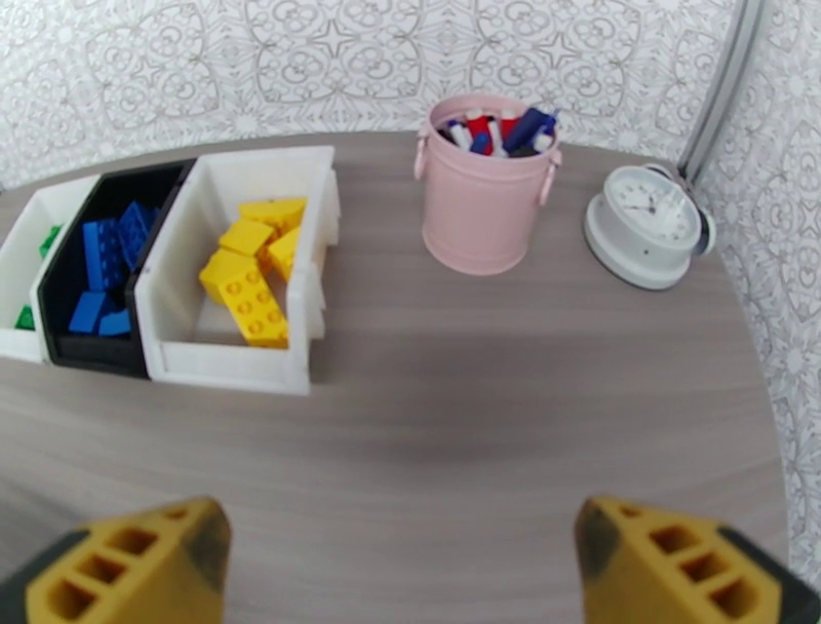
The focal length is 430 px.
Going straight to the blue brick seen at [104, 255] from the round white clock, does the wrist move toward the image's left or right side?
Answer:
left
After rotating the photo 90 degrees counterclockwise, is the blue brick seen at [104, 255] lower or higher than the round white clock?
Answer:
lower
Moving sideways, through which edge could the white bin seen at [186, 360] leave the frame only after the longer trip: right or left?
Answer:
right
